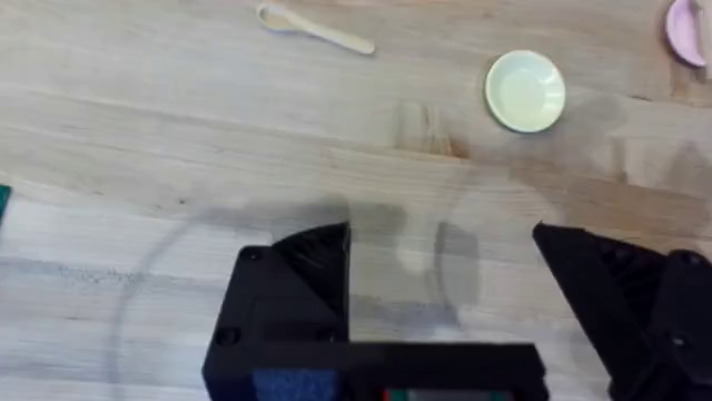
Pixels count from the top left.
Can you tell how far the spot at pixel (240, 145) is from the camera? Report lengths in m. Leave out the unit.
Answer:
0.356
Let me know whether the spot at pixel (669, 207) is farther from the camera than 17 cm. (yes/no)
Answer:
yes
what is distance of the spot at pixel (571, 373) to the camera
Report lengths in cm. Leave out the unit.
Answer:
38.0
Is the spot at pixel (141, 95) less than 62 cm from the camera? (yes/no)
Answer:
yes
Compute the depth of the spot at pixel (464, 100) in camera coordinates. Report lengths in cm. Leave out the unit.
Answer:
38.7
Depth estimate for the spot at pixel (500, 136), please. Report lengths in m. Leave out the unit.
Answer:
0.389
